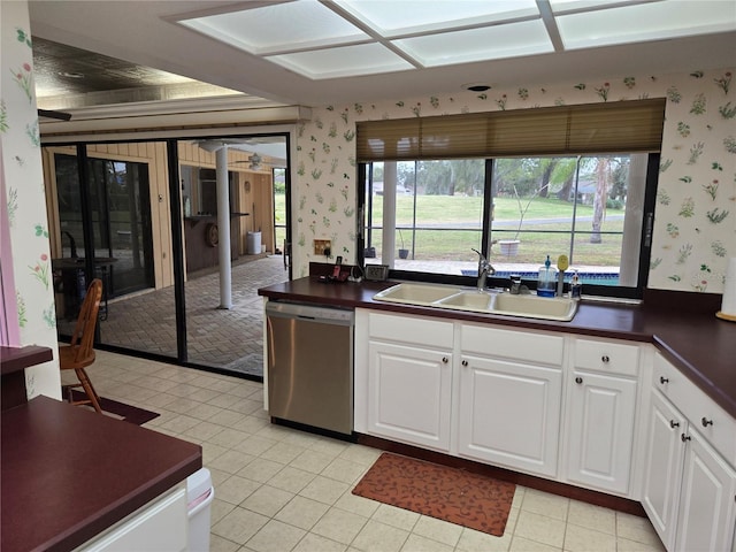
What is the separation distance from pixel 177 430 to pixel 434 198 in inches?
93.1

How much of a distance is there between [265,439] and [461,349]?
4.55 feet

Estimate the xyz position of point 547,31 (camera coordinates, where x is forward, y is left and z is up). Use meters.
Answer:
(1.91, -0.72, 0.97)

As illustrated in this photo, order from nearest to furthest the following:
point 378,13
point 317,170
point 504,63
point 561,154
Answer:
point 378,13
point 504,63
point 561,154
point 317,170

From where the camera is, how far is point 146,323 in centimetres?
530

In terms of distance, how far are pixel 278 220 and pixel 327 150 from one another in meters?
8.59

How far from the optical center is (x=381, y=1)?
1801 millimetres

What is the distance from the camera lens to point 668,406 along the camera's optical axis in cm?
195

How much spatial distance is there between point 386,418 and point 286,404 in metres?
0.68

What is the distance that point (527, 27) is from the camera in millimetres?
1968

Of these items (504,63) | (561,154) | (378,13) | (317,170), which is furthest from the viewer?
(317,170)

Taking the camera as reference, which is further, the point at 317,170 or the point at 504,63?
the point at 317,170

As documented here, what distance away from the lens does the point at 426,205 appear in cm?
362

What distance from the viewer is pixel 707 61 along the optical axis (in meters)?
2.27

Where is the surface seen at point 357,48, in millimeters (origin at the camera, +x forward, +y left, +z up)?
(2271, 52, 1076)

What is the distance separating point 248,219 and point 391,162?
8070 millimetres

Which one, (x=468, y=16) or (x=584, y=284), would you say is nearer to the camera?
(x=468, y=16)

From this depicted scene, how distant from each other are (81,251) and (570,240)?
15.7ft

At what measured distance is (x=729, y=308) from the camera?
238cm

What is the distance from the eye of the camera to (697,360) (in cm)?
180

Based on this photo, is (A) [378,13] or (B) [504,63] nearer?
(A) [378,13]

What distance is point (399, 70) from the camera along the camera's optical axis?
2.48 meters

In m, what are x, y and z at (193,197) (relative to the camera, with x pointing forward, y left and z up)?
(8.55, 3.11, 1.41)
